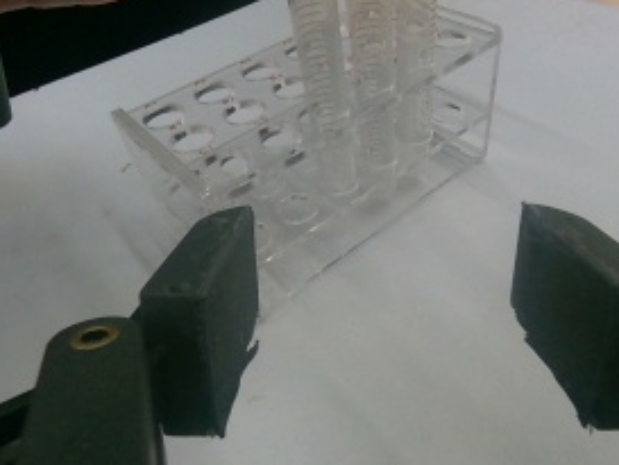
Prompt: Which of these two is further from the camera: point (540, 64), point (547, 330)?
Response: point (540, 64)

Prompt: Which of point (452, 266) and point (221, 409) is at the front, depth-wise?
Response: point (221, 409)

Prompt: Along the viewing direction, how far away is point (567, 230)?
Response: 0.086 m

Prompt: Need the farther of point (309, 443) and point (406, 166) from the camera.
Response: point (406, 166)

